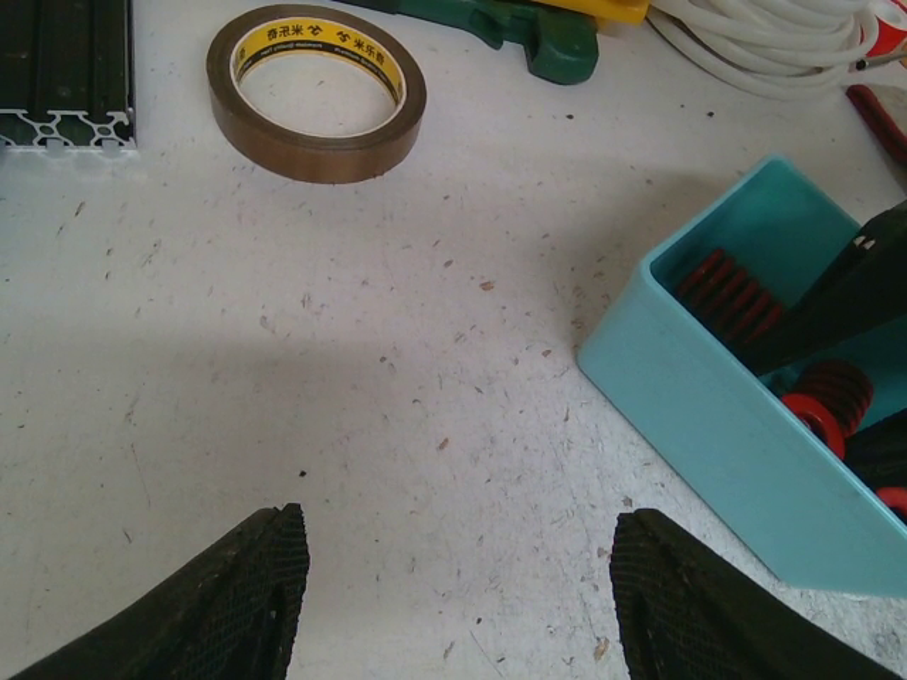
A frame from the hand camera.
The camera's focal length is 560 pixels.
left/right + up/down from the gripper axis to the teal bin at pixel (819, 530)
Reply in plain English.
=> Move 12.2 centimetres to the right and 6.8 centimetres down.
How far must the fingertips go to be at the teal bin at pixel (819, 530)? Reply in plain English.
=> It measures 15.8 centimetres.
